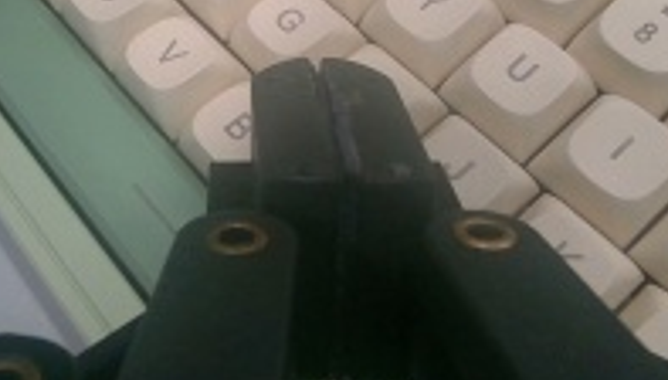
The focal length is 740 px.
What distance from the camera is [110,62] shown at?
0.410 feet

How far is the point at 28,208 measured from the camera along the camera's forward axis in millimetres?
119

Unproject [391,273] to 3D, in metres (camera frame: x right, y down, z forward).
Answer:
(0.006, 0.009, 0.079)

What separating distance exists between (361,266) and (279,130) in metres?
0.02

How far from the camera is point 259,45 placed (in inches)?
4.78

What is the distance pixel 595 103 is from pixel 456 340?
6.2cm

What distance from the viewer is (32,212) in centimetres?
11.8

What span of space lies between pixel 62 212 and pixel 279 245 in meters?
0.06

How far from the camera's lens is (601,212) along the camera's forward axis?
0.361 feet

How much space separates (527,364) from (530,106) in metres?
0.07

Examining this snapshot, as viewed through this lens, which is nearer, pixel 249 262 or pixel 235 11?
pixel 249 262

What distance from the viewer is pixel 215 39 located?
129 millimetres

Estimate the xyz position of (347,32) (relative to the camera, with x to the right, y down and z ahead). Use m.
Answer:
(0.002, -0.026, 0.122)

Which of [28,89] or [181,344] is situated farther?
[28,89]

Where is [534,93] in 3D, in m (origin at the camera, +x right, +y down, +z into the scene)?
(0.030, -0.015, 0.114)

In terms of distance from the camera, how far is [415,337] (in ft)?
0.26

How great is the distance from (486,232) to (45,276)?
74 mm

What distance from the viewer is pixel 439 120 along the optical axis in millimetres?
116

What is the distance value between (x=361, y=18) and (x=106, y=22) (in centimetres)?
4.4

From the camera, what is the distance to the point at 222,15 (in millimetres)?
126

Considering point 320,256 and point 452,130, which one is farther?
point 452,130

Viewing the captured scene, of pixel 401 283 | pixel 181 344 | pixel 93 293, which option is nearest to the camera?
pixel 181 344

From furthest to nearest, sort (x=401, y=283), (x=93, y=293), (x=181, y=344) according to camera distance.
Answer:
(x=93, y=293)
(x=401, y=283)
(x=181, y=344)
